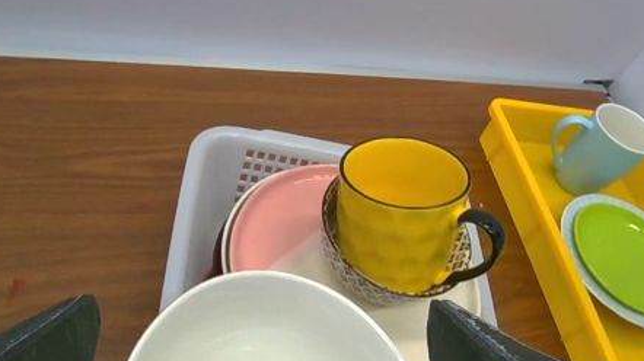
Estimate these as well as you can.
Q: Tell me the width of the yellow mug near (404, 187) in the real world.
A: I'd estimate 9.9cm.
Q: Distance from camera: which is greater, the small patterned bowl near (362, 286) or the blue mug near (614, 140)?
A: The blue mug is more distant.
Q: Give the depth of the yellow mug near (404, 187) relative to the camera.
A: The camera is 39.8cm from the yellow mug near (404, 187).
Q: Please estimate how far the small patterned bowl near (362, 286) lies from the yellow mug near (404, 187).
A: That's roughly 7.6cm.
